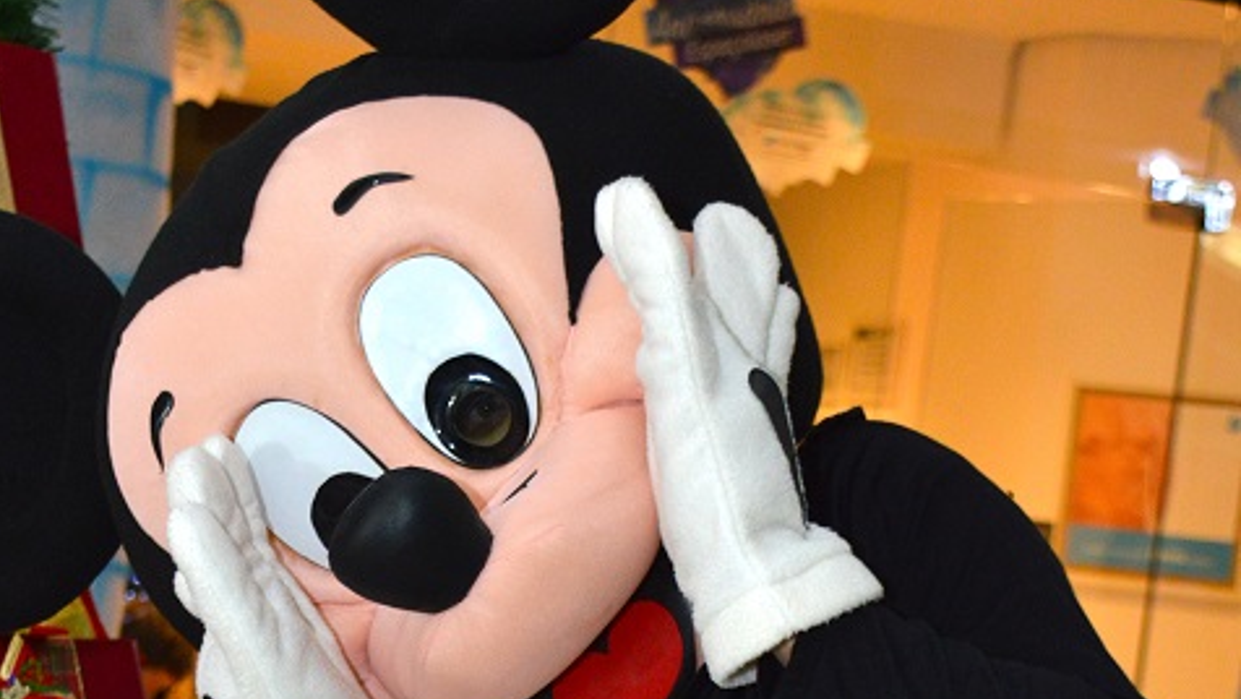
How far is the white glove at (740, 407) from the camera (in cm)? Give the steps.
Opposite edges: (637, 179), (776, 655)
True span ~ 27.6 cm
Span in pixels = sqrt((776 - 637)**2 + (655 - 179)**2) = 496 px
Focal length ~ 3710 px
Distance from the camera = focal length * true span / span in pixels = 3710 * 27.6 / 496 = 206.4 cm
